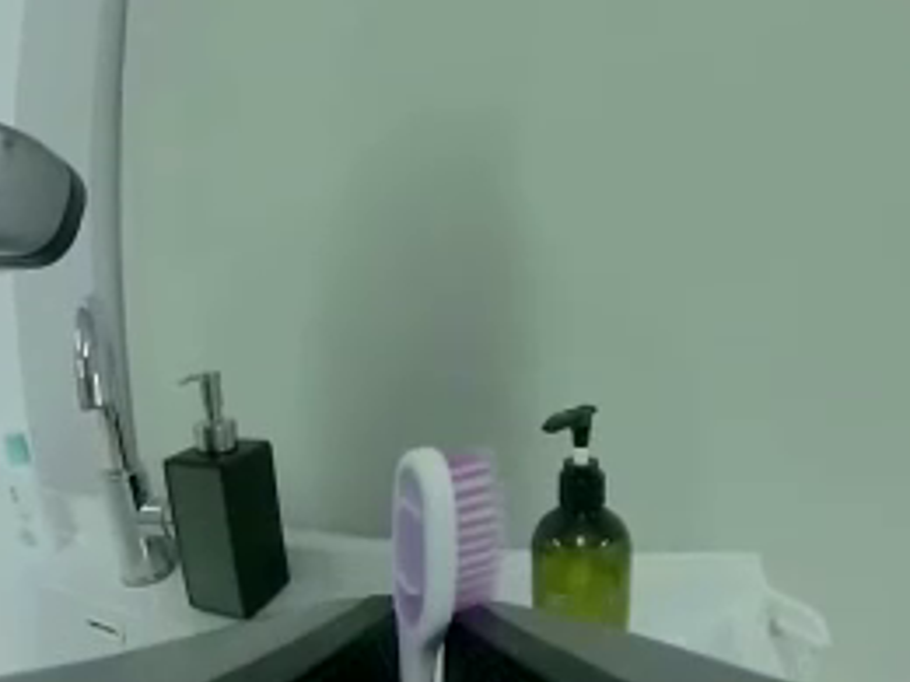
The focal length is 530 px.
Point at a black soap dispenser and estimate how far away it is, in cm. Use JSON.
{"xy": [229, 480], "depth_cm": 36.7}
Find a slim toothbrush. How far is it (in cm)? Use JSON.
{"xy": [446, 491], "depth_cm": 9.7}
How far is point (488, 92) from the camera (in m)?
0.53
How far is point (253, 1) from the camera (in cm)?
59.7
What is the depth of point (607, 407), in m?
0.54
